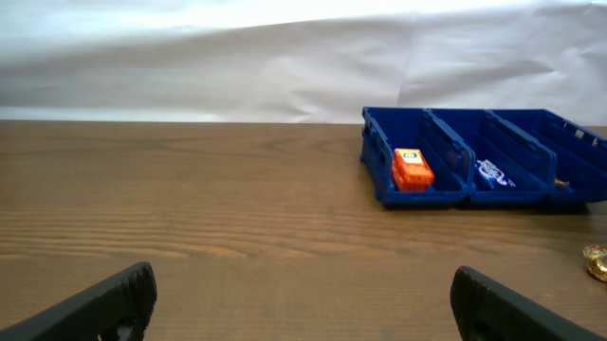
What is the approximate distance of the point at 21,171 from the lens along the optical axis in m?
0.444

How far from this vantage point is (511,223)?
0.378 meters

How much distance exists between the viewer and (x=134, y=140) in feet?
1.762

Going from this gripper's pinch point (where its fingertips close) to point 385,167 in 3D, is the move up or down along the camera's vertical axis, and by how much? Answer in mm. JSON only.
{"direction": "up", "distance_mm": 41}

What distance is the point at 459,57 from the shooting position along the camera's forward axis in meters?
0.547

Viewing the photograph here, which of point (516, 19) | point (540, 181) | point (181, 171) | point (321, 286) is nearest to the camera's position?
point (321, 286)

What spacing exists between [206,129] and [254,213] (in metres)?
0.269

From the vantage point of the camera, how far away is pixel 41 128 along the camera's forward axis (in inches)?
22.48

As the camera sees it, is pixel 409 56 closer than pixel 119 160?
No

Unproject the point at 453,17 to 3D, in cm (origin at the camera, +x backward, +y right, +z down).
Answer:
(-51.0, 26.3, -25.8)

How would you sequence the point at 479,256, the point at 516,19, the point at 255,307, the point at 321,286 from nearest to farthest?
the point at 255,307 → the point at 321,286 → the point at 479,256 → the point at 516,19

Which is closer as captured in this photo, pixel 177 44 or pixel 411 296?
pixel 411 296

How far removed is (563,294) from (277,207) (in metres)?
0.306

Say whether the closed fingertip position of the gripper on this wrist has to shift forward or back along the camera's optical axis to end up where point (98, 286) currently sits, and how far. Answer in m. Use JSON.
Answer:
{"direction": "back", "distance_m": 0.017}

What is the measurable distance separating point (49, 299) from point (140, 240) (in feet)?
0.296

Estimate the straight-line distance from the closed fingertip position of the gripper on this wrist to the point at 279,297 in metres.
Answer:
0.204

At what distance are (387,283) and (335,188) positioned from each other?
16.2 centimetres

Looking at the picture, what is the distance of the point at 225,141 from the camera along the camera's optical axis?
1.782ft

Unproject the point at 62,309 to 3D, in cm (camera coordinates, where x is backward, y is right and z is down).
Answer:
(-6.9, -5.3, 3.1)

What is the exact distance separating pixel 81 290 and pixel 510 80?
28.65 inches

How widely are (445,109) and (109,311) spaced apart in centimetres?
51.0

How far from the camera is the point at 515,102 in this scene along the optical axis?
0.600 meters

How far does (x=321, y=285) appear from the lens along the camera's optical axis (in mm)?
295

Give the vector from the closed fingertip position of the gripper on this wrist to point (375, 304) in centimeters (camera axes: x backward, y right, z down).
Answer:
(-18.2, 7.1, 8.6)

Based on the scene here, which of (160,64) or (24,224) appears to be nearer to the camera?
(24,224)

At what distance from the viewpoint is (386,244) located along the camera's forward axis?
1.122 ft

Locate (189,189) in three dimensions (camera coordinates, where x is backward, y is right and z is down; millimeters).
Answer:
(-420, -147, 25)
